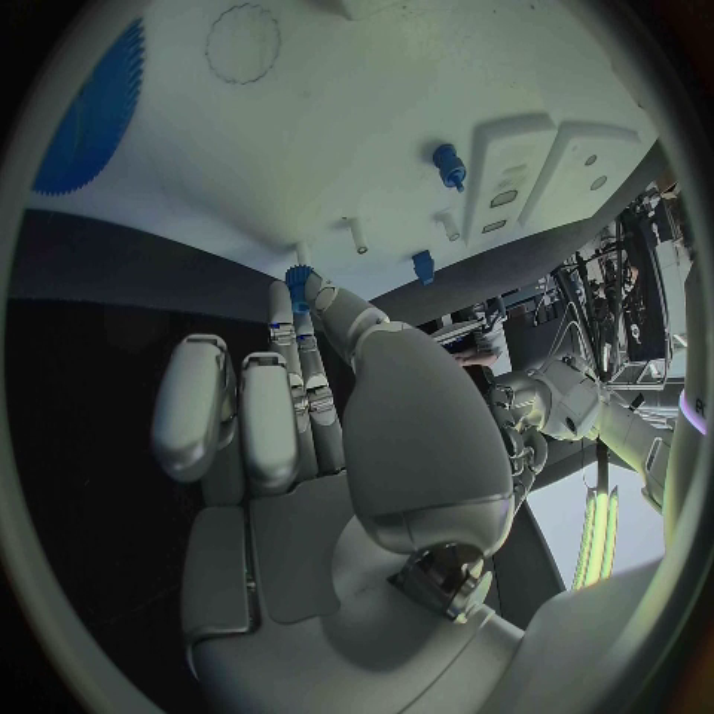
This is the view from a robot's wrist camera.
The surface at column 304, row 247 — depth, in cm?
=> 12.4
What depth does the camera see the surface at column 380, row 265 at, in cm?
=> 19.2
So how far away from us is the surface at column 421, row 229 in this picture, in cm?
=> 14.9
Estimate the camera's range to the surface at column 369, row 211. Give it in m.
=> 0.118
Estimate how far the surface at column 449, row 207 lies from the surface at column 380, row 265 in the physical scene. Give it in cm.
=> 8.2
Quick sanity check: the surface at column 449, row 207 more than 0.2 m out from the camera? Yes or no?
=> no
